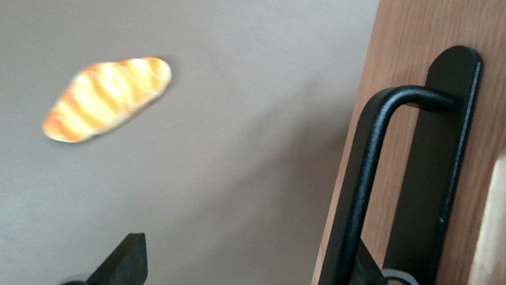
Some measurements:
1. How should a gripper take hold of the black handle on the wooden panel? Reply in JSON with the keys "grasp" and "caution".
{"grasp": "Close the fingers around the middle of the raised bar", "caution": "Avoid hitting the backing plate or the wooden panel"}
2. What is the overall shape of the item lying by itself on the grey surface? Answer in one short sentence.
It is an elongated, rounded oval.
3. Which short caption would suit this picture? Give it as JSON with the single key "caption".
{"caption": "A bread-like object on a grey surface beside a wooden panel with a black handle"}
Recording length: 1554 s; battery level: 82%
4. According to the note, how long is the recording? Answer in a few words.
1554 s
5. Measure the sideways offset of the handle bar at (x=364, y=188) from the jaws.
4.8 cm to the right
